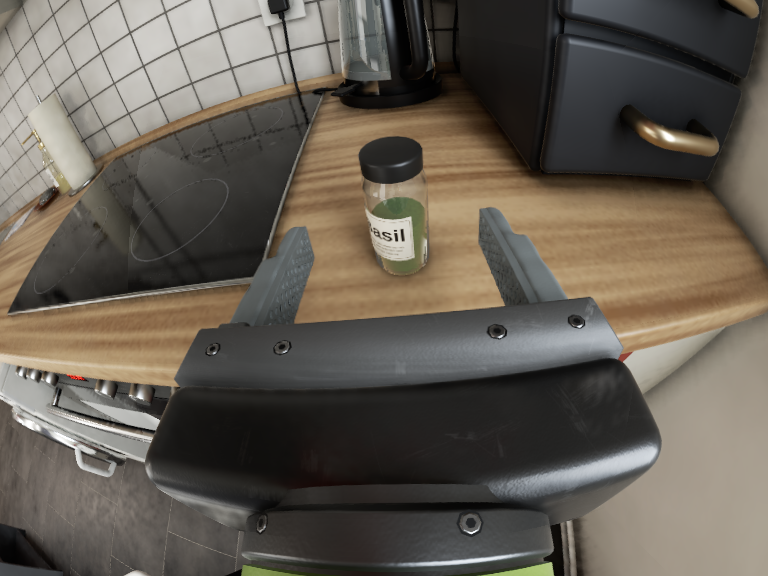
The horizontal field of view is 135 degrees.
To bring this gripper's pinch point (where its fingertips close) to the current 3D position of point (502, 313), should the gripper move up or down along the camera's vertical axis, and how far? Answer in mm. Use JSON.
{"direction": "down", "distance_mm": 34}

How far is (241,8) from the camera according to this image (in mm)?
420

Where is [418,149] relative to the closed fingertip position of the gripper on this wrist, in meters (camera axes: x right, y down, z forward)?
(0.015, -0.053, 0.016)

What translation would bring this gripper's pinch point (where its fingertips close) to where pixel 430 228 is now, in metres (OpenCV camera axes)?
(0.035, -0.023, 0.110)

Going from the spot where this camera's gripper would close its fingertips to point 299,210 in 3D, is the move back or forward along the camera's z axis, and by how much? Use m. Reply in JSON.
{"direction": "forward", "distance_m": 0.150}

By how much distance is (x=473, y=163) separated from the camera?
1.074ft

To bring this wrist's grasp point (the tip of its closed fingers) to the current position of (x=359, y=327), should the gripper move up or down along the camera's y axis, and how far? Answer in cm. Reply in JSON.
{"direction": "down", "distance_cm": 3.7}

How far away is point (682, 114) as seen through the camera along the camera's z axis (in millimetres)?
194

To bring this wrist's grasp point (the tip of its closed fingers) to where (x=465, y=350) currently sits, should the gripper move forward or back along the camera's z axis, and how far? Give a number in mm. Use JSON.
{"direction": "back", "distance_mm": 94}

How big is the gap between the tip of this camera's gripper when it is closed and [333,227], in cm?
13.9

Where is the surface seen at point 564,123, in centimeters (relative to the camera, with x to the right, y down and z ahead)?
(15.7, -14.3, 22.9)

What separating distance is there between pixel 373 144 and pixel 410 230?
0.060 m

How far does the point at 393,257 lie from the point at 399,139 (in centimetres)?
8.1

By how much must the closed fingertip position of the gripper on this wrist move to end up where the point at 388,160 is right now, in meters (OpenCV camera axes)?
(-0.002, -0.044, 0.011)

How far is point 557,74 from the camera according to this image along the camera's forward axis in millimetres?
198

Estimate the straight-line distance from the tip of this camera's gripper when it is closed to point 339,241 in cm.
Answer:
12.3

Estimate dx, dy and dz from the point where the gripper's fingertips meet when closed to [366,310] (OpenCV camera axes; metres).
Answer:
(-0.017, 0.043, 0.068)

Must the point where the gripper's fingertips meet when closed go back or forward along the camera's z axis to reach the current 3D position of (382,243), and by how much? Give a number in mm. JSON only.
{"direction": "forward", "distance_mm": 58}

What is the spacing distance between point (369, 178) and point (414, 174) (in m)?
0.026

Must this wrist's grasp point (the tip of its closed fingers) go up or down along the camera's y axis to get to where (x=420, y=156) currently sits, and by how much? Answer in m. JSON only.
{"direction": "up", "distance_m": 0.048}
